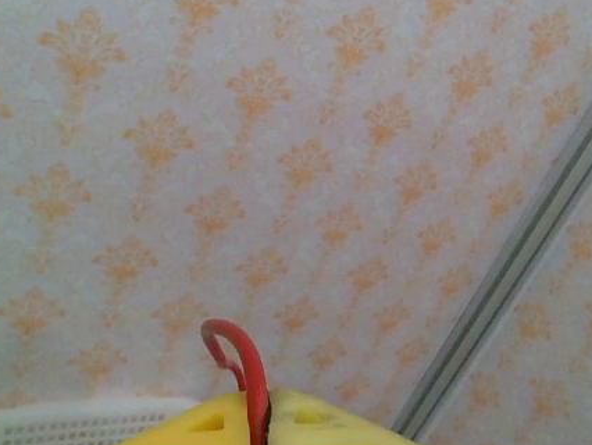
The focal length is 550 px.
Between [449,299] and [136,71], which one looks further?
[449,299]

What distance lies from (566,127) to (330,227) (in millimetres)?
306

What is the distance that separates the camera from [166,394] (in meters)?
0.609

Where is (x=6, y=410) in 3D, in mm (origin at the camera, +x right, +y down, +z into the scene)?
(-281, 183, 512)

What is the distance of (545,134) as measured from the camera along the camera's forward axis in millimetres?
636

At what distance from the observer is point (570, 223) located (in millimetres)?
682

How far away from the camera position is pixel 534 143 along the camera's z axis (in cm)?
63.7

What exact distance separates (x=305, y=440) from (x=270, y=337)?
568 mm

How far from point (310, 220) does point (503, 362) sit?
0.370m

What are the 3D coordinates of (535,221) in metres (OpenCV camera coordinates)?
(0.294, -0.001, 0.690)

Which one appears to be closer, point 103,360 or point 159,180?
point 159,180

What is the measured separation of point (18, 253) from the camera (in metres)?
0.441

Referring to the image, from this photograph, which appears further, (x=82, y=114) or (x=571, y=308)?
(x=571, y=308)

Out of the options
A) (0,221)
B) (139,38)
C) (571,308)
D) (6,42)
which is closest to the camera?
(6,42)

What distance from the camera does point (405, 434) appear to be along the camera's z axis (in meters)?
0.846

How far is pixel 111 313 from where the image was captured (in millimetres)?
516

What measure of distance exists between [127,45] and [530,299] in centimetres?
58.0

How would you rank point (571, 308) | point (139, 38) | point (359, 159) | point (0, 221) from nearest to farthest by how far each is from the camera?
point (139, 38) → point (0, 221) → point (359, 159) → point (571, 308)

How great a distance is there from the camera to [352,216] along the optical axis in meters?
0.580

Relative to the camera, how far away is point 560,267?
687 mm

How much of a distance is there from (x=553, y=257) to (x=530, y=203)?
0.074 metres

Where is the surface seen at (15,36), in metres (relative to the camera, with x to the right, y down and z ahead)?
(-0.190, -0.126, 0.356)

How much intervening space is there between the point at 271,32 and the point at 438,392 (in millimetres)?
582
